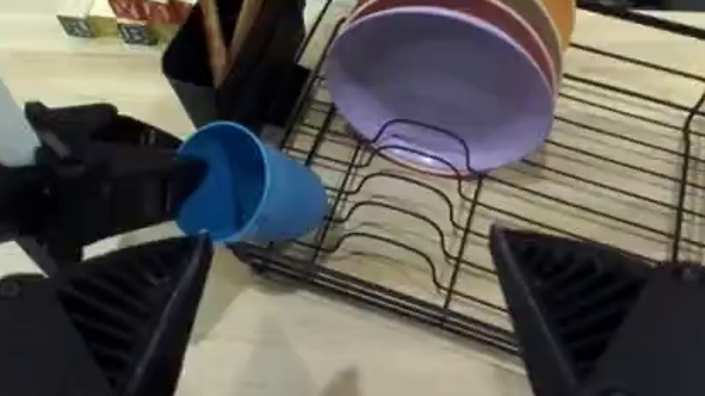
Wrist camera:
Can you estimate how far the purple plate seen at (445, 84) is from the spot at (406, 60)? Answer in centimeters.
3.6
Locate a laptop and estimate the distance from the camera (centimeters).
not visible
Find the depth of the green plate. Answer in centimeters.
not found
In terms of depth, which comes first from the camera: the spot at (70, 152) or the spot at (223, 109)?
spot at (70, 152)
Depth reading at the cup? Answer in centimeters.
42.8
